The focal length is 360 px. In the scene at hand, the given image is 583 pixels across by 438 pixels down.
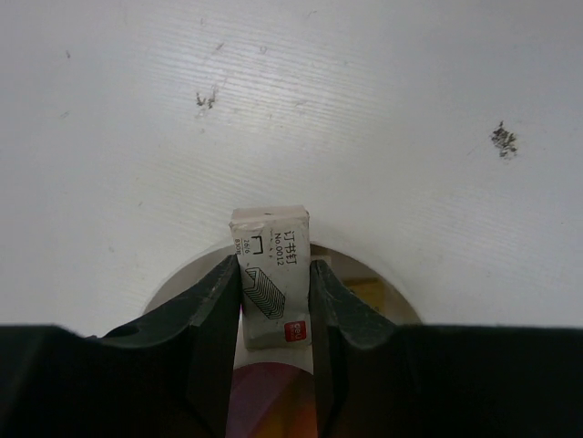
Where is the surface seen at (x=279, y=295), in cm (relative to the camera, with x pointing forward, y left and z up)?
(14.3, 0.3, -2.8)

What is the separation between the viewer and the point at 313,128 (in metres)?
0.237

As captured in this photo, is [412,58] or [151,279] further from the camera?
[151,279]

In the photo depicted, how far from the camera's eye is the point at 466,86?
226 mm

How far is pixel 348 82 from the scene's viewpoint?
0.231 m

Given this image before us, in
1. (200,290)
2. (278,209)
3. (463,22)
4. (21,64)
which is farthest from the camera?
(21,64)

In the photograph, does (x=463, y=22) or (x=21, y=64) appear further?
(x=21, y=64)

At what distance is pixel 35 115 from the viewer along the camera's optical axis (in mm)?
252

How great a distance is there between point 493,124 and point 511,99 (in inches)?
0.74

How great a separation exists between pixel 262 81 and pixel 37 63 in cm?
16.1

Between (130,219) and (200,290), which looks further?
(130,219)

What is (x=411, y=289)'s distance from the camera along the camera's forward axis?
245mm

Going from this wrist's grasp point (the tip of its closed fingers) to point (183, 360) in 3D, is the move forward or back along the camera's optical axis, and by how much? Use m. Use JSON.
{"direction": "back", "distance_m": 0.077}

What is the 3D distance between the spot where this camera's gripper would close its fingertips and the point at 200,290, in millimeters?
49

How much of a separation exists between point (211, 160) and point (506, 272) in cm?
21.4

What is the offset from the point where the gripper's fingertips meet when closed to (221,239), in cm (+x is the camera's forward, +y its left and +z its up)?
(10.2, 4.1, 0.7)

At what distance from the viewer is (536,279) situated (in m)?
0.237

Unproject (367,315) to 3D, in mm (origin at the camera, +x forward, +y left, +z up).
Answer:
(87, -19, -22)

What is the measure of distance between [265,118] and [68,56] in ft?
0.476

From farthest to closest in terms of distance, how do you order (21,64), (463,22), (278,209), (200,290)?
1. (21,64)
2. (463,22)
3. (278,209)
4. (200,290)

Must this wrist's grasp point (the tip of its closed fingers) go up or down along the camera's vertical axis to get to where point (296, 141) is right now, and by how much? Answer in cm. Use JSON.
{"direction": "up", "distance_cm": 7.2}

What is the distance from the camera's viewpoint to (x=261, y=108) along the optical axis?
0.238 m

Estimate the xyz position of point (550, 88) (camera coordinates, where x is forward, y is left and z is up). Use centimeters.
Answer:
(22.1, -16.6, 8.6)

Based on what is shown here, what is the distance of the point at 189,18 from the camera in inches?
9.24

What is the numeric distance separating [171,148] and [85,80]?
0.253 feet

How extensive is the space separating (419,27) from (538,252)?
166mm

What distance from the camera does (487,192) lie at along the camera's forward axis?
0.763ft
